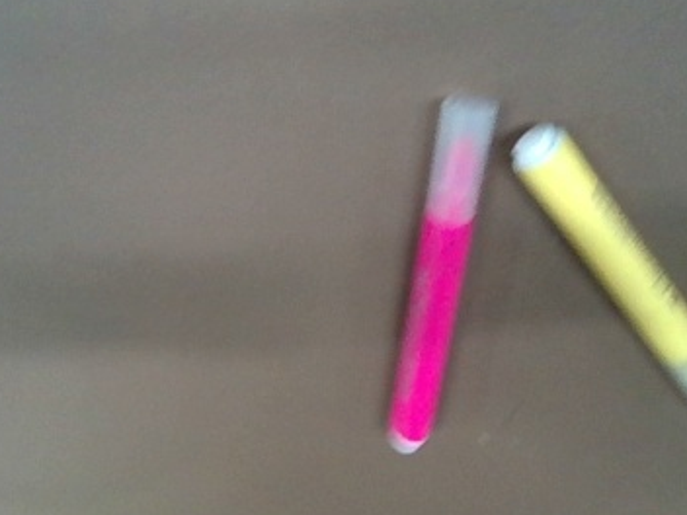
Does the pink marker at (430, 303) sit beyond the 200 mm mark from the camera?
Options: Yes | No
Yes
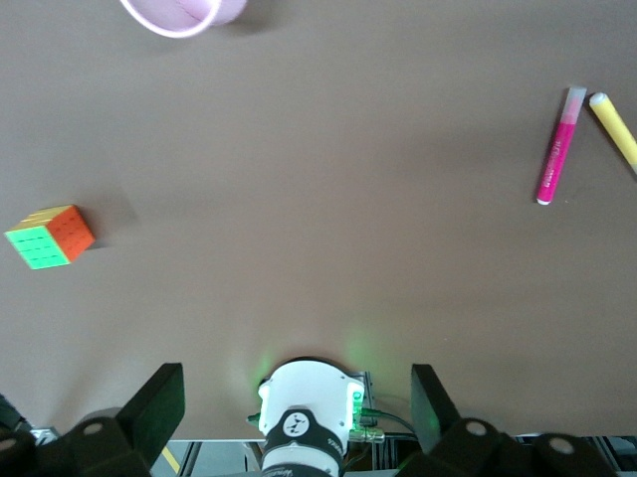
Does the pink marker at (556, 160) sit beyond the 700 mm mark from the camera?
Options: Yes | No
No
